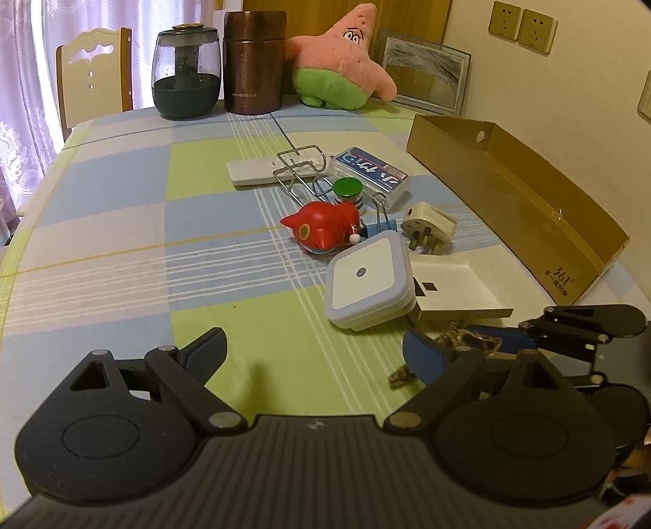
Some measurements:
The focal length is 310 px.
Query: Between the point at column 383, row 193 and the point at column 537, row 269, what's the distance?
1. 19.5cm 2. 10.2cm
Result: 1
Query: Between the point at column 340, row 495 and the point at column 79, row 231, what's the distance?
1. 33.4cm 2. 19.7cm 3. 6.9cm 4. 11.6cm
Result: 1
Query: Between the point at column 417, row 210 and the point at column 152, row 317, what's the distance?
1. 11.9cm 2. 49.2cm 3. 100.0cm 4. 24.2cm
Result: 4
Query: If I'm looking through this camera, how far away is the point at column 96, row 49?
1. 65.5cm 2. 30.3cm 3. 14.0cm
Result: 1
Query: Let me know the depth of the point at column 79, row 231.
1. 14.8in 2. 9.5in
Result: 2
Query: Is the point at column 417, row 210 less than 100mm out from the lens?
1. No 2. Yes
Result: 1
